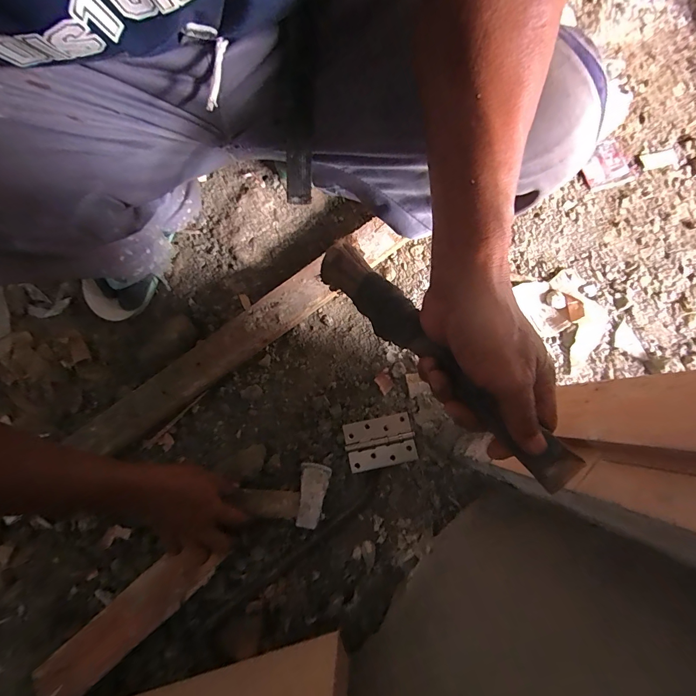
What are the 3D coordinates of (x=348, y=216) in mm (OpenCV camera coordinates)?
(1, -227, 609)

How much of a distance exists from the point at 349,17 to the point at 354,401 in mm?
437

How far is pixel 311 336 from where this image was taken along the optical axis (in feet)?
1.85

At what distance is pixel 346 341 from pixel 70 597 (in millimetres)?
522

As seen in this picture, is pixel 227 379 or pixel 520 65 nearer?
pixel 520 65

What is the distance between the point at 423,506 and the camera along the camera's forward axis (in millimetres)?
503

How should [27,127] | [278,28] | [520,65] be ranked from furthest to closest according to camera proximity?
[278,28] → [27,127] → [520,65]

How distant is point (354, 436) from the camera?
527 mm

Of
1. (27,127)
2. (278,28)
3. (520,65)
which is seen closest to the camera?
(520,65)

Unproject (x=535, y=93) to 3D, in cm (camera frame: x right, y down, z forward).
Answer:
(11.9, -16.2, 22.5)

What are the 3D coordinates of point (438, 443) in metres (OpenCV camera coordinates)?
(0.131, 0.138, 0.511)

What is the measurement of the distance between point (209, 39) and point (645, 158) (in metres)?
0.80

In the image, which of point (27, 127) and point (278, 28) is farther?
point (278, 28)

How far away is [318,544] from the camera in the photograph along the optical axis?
1.651ft

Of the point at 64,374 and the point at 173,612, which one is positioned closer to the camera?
the point at 173,612

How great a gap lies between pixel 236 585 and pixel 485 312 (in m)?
0.50

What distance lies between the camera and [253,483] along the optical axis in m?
0.51

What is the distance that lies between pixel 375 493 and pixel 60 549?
45.3 centimetres

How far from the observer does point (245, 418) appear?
21.38 inches

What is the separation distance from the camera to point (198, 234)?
587 millimetres

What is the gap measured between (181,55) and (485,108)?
0.801 feet

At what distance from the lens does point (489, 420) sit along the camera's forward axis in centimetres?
25.5

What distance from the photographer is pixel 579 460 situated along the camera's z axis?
240 millimetres
